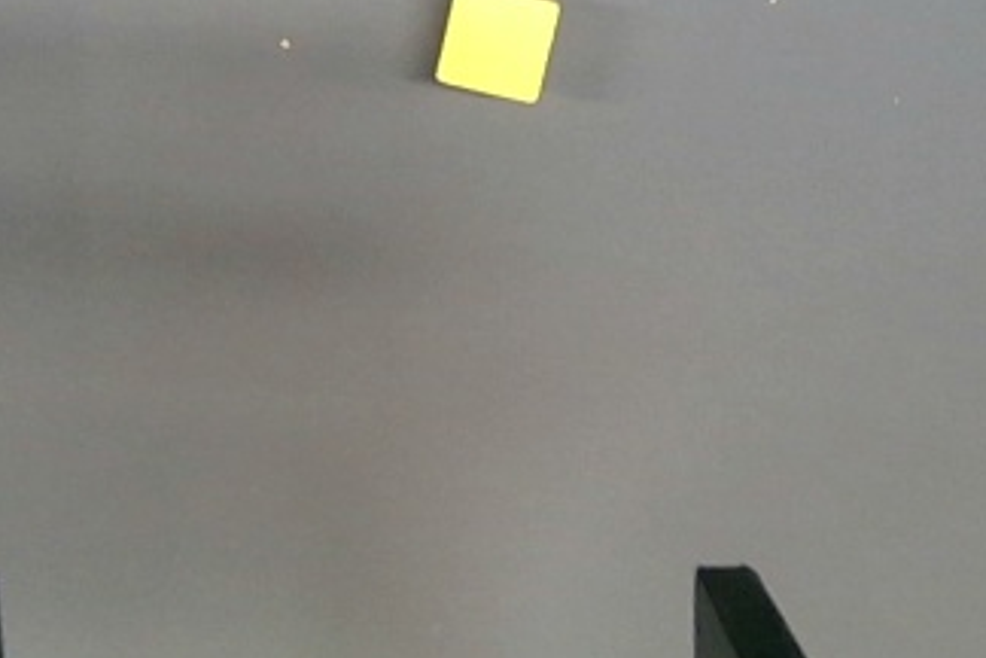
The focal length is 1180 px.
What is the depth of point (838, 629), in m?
0.669
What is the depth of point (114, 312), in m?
0.649
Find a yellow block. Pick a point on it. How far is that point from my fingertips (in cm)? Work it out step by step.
Where the fingertips would meet: pixel (350, 592), depth ≈ 16.4 cm
Yellow block: pixel (497, 44), depth ≈ 55.1 cm
Ahead = object depth − fingertip depth = 55.1 − 16.4 = 38.7 cm
Right of the fingertips ≈ 4.3 cm
Down from the fingertips ≈ -11.5 cm
Total distance = √(ahead² + right² + down²) = √(38.7² + 4.3² + (-11.5)²) = 40.6 cm
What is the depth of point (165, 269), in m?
0.641
